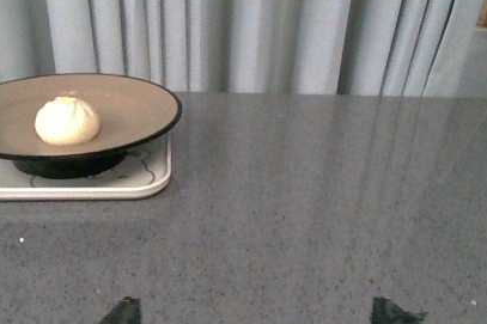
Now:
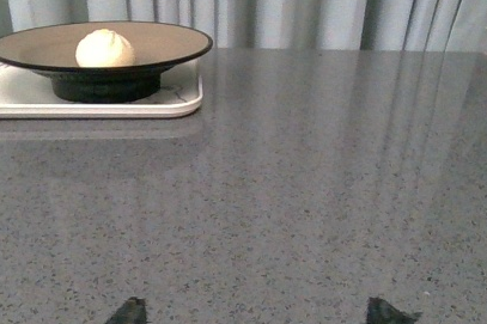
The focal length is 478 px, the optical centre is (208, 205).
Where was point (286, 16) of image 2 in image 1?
[261, 58]
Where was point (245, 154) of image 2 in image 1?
[216, 253]
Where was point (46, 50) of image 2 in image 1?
[5, 111]
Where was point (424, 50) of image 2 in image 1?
[401, 95]
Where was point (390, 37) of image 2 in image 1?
[368, 80]
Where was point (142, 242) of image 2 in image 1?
out of view
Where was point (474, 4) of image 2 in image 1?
[452, 47]
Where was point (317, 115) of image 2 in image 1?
[293, 191]
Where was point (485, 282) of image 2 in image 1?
out of view
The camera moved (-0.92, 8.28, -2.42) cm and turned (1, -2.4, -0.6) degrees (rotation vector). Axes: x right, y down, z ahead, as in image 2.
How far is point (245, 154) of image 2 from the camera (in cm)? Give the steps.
In image 1: (216, 253)
Lens distortion: small
With the camera's turn undone = (216, 253) rotated by (-1, 2.4, 0.6) degrees = (236, 262)
Shift in y = 262 - 154 = 108 px
Pixels from centre = 262 - 205 = 57 px
Depth = (focal length × move down - pixels from centre × move ahead) / shift = (478 × 8.28 - 57 × (-2.42)) / 108 = (3957.84 - (-137.94)) / 108 = 4095.78 / 108 = 37.9 cm
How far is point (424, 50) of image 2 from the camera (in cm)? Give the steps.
In image 1: (401, 95)
Lens distortion: small
With the camera's turn undone = (401, 95) rotated by (-1, 2.4, 0.6) degrees = (425, 104)
Shift in y = 104 - 50 = 54 px
Pixels from centre = 104 - 205 = -101 px
Depth = (focal length × move down - pixels from centre × move ahead) / shift = (478 × 8.28 - (-101) × (-2.42)) / 54 = (3957.84 - 244.42) / 54 = 3713.42 / 54 = 68.8 cm
